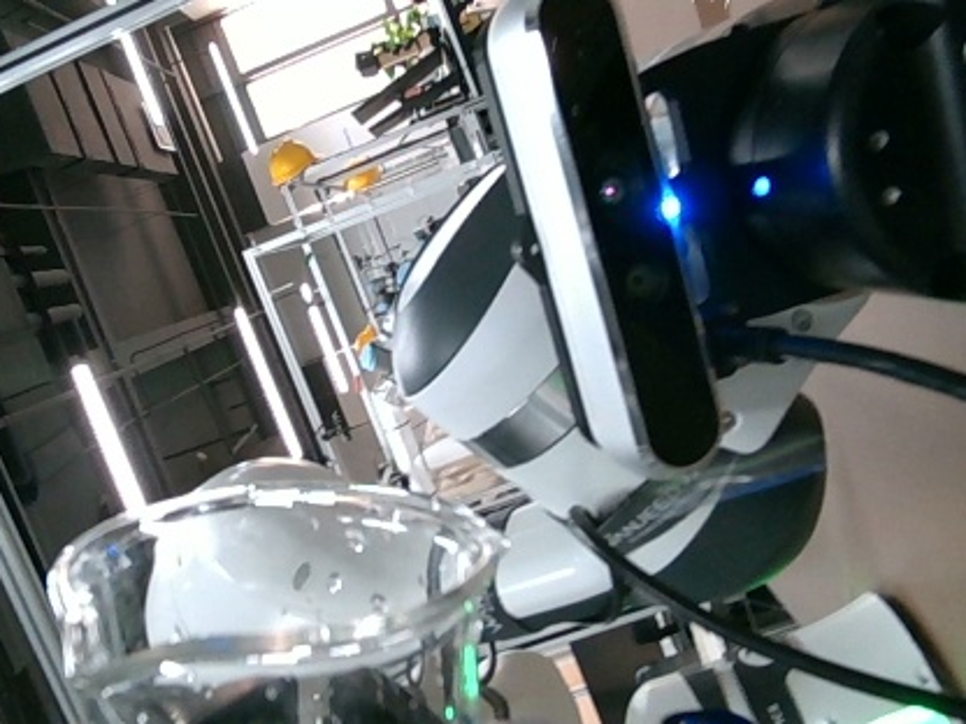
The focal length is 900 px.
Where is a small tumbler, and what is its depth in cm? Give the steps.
Position in the image: (270, 674)
Edges: (68, 676), (477, 676)
Apparent size = 477 − 68 = 409 px
Real size ≈ 4.6 cm
Distance = focal length × real size ÷ apparent size = 900 × 4.6 ÷ 409 = 10.1 cm
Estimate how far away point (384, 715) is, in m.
0.100
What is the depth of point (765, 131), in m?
0.179
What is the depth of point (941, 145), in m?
0.161
